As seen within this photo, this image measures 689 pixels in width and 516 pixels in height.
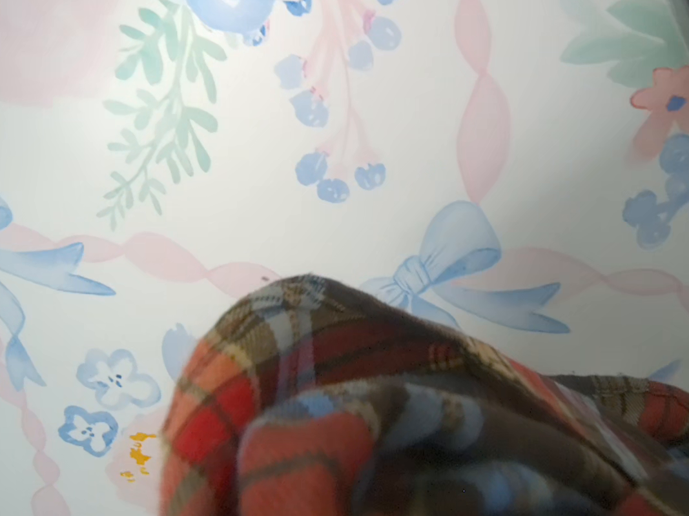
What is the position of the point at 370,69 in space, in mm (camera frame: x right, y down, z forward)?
(18, -118, 282)

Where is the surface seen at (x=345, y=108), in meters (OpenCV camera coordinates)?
(0.001, -0.097, 0.295)

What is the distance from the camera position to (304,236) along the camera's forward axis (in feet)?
1.12

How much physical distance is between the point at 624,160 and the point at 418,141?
0.15 m

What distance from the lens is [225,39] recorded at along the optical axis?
11.07 inches

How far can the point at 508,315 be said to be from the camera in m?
0.36

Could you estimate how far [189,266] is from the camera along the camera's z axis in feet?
1.18

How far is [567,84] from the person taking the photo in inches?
10.86

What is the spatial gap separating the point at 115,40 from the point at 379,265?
23.4cm

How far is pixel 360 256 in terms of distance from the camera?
0.34m

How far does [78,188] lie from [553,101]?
0.35 meters

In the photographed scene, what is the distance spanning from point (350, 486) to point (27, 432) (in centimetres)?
51.3

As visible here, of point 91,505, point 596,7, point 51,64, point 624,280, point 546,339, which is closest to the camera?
point 596,7

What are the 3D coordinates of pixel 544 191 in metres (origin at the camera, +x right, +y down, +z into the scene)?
(0.147, -0.046, 0.310)

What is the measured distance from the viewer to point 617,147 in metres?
0.29

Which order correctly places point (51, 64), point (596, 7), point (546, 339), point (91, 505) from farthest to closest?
point (91, 505) → point (546, 339) → point (51, 64) → point (596, 7)

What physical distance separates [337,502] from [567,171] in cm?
30.1

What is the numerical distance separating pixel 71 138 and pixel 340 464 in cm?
33.7

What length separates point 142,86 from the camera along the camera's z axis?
0.981ft

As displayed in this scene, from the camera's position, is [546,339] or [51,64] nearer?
[51,64]

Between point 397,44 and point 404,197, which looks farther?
point 404,197

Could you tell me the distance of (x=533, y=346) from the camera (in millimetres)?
370

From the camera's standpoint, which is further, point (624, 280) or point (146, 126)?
point (624, 280)
